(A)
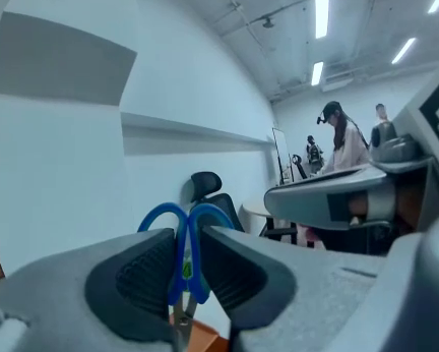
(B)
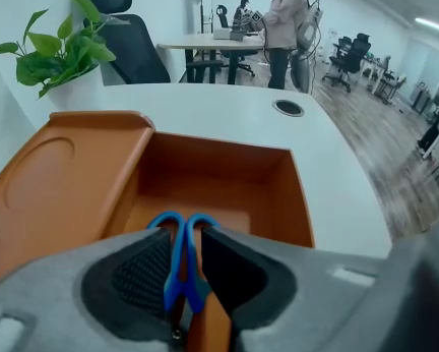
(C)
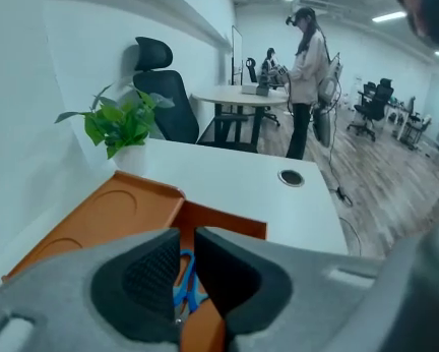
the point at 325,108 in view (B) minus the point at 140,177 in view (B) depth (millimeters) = 1788
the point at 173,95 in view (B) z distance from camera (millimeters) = 296
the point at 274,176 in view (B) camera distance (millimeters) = 158
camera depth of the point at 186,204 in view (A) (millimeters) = 983
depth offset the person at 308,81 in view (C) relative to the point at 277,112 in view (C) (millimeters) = -2186
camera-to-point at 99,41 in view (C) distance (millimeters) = 349
